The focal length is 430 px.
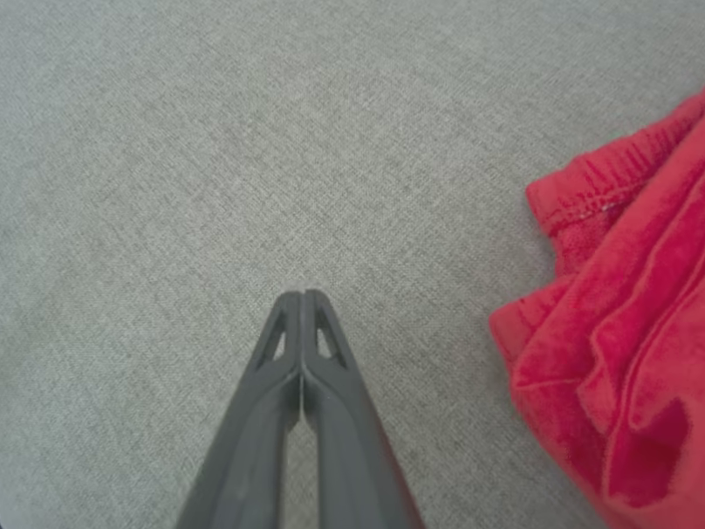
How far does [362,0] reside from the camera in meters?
0.198

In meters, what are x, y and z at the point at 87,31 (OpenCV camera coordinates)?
(-0.144, -0.127, 0.224)

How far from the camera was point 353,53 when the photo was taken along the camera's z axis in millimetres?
186

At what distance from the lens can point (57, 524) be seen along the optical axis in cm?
14.4

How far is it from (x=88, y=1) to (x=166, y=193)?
0.501 feet

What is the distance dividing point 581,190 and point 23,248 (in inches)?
8.83

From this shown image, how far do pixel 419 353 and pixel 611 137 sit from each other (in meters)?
0.102

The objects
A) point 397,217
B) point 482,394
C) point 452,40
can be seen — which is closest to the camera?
point 482,394

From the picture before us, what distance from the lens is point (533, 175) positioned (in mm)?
155

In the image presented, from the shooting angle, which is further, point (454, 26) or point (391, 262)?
point (454, 26)

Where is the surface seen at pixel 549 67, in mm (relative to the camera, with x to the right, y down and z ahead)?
(74, -75, 172)

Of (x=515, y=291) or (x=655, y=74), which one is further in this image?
(x=655, y=74)

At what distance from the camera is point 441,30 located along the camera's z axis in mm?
185

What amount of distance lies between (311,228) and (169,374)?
0.075 metres

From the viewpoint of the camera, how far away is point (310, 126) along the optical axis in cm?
17.4

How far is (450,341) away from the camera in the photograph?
138 millimetres

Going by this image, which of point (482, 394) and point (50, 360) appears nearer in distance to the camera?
point (482, 394)

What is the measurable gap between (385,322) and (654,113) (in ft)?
0.400

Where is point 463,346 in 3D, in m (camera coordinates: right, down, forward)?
(0.035, 0.026, 0.137)

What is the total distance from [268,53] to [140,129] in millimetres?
67

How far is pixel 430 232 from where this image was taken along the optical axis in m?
0.152

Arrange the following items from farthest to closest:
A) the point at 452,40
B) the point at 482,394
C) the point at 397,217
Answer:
the point at 452,40 > the point at 397,217 > the point at 482,394

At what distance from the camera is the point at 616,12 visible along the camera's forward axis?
0.182 meters
